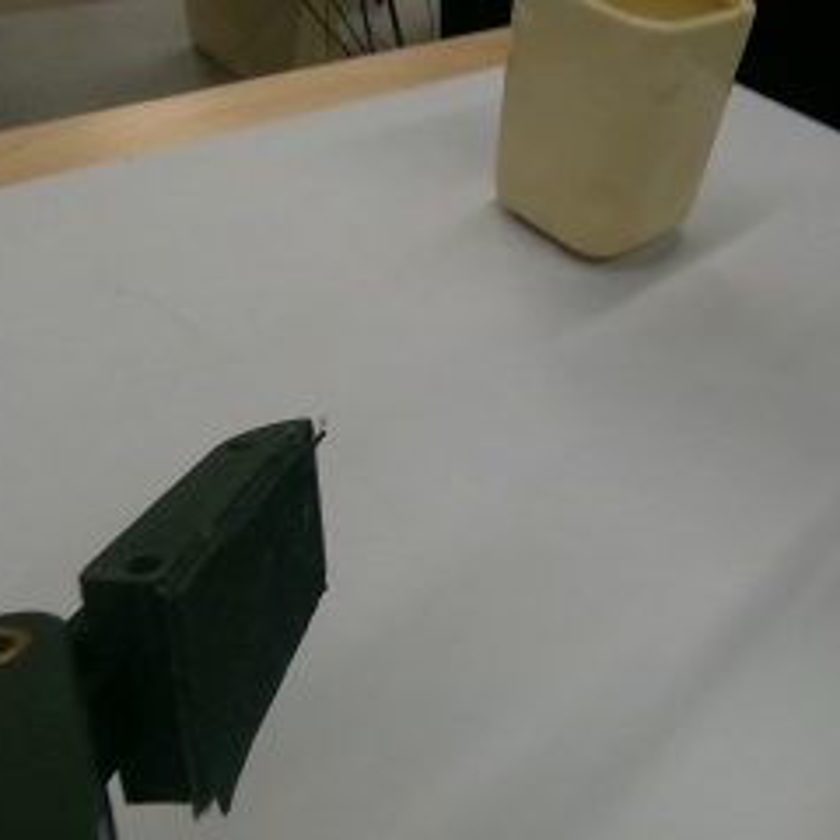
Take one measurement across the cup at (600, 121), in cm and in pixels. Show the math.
Real size ≈ 9.5 cm
Endpoints: (501, 112), (714, 133)
Size in the image = √((714 - 501)² + (133 - 112)²) = 214 px
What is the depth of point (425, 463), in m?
0.26
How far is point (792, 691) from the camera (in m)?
0.22
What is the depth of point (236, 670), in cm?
7.4
